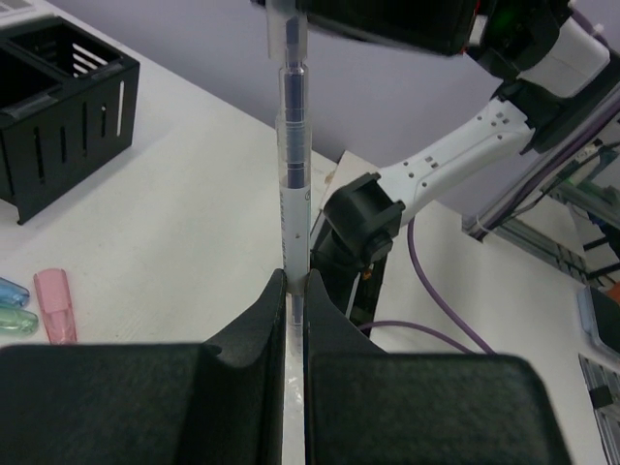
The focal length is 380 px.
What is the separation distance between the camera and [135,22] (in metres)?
0.691

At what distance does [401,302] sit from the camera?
0.551 m

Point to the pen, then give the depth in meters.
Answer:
(294, 174), 0.118 meters

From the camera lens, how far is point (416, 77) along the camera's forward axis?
2.048ft

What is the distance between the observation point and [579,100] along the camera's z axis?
40.3 centimetres

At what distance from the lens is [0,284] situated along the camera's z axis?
34.4 cm

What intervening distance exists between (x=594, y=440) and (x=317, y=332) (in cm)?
65.8

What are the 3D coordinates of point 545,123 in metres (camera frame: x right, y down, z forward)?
(0.262, -0.128, 0.426)

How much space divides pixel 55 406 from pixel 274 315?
6.9cm

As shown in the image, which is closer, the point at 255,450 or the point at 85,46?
the point at 255,450

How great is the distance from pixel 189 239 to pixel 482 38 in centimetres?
37.8

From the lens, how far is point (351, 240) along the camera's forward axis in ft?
1.391

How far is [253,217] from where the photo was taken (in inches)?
21.38

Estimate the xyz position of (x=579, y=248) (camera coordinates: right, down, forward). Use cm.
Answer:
(65.1, 3.2, 92.1)

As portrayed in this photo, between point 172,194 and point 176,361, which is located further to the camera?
point 172,194

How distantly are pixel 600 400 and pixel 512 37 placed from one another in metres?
0.609

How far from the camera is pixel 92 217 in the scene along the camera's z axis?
0.438 m

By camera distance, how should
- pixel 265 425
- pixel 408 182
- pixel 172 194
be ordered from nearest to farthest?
pixel 265 425 → pixel 408 182 → pixel 172 194
